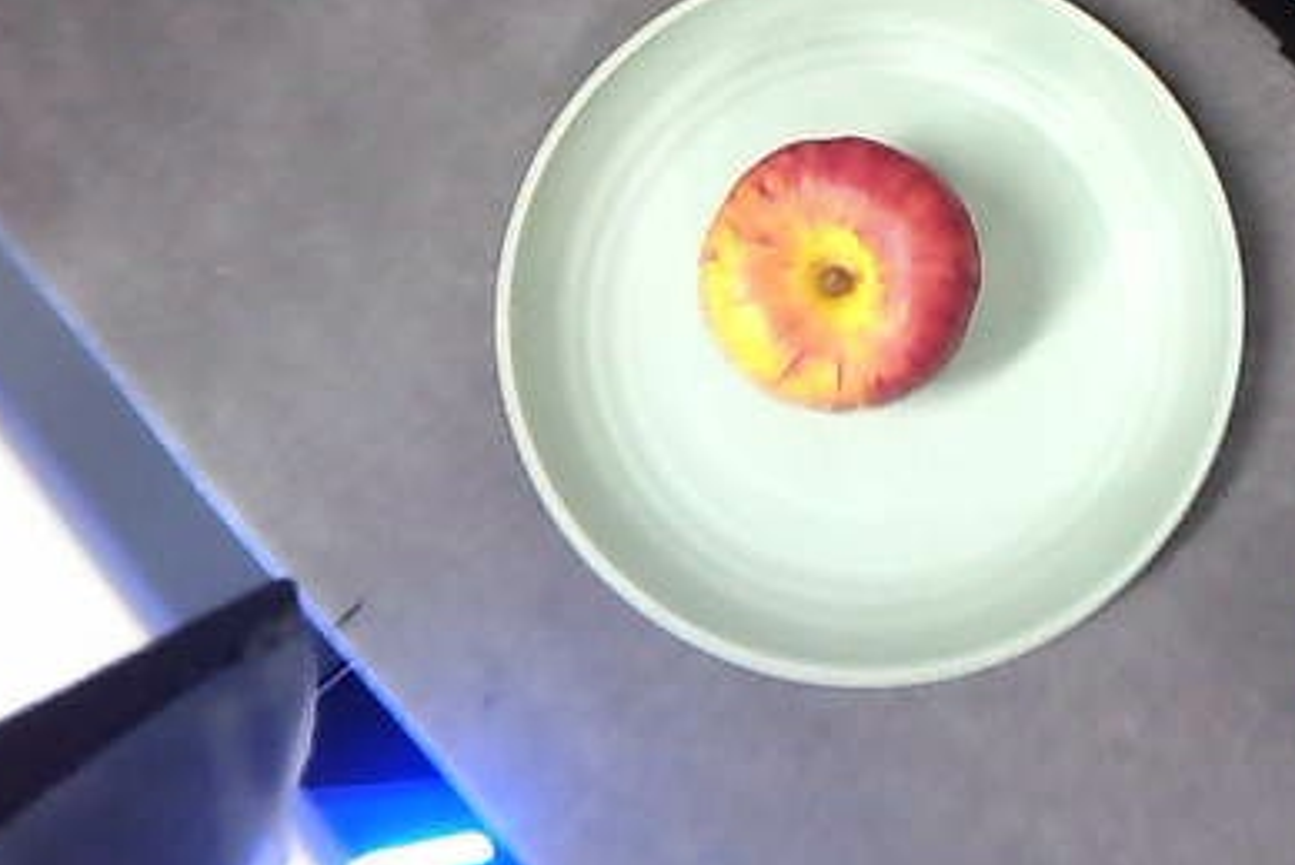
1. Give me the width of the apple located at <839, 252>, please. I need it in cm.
6.6 cm
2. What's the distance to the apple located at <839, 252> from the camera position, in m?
0.359 m
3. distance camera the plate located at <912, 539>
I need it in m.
0.408 m
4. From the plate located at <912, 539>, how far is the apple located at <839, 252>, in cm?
9.2 cm
